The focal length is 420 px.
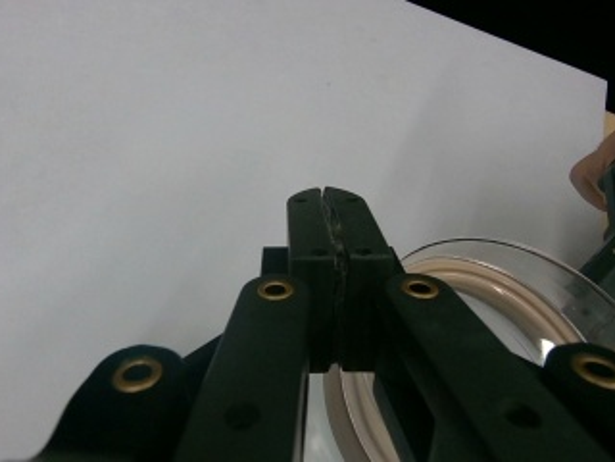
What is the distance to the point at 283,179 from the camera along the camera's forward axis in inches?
10.66

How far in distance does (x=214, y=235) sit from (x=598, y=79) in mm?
456

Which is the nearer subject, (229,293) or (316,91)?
(229,293)

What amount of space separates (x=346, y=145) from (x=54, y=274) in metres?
0.20

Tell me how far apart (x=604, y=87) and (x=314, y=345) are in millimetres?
508

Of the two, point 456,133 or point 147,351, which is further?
point 456,133

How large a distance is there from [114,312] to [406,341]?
169 millimetres

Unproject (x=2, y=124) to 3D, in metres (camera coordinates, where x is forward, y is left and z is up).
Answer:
(0.246, 0.186, 0.065)

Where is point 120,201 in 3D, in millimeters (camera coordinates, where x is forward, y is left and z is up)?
(233, 107, 17)

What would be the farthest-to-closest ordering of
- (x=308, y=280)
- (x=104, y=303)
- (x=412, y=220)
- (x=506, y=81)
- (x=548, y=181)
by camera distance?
(x=506, y=81) → (x=548, y=181) → (x=412, y=220) → (x=104, y=303) → (x=308, y=280)

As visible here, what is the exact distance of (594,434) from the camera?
0.174 ft

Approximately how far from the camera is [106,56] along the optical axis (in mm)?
306

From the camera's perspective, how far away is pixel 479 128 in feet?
1.16

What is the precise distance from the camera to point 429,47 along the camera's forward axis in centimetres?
42.1

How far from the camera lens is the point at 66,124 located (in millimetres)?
257

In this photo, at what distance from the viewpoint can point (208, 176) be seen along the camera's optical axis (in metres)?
0.26

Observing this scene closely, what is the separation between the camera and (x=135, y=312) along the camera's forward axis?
19.8 cm

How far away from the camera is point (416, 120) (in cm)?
34.2

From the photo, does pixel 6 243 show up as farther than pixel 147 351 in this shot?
Yes

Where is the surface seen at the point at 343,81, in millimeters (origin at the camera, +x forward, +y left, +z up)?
(352, -29, 125)

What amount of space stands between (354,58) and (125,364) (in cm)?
36.9

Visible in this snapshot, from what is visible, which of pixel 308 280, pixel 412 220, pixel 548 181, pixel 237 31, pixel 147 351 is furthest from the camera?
pixel 237 31

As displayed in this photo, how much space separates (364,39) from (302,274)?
1.233ft
